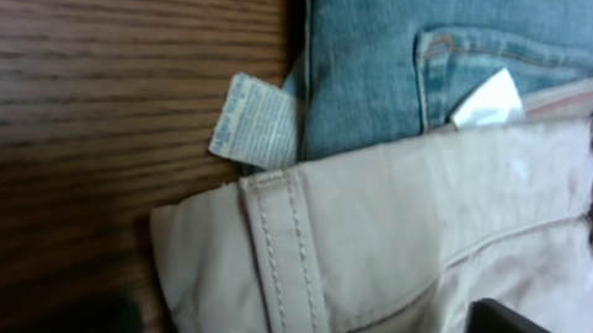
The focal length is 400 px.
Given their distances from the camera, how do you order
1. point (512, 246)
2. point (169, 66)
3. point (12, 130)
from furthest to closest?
point (512, 246)
point (169, 66)
point (12, 130)

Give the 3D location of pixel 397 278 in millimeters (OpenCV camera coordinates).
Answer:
(25, 27, 95)

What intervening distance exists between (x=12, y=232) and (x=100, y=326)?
2.8 cm

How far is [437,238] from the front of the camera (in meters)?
0.104

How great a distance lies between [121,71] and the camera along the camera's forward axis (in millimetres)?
98

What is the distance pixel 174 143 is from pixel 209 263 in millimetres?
37

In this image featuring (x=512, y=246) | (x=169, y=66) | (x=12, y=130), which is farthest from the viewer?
(x=512, y=246)

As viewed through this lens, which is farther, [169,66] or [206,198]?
[169,66]

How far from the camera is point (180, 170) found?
0.348 ft

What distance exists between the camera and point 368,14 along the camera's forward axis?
0.341 ft

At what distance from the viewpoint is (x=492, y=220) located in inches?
4.80

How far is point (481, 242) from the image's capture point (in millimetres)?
119

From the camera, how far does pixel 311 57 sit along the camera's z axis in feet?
0.360

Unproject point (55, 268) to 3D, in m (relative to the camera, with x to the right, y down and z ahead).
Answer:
(-0.053, 0.023, 0.088)

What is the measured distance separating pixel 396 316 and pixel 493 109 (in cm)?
7.6

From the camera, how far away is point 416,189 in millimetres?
101

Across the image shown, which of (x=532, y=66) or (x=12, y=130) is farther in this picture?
(x=532, y=66)

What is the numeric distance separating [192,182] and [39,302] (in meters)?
0.043

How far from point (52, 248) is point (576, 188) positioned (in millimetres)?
163

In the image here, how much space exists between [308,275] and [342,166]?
2.5 centimetres

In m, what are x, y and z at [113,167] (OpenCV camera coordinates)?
(-0.044, 0.000, 0.096)

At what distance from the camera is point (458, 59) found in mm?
118

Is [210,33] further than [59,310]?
Yes
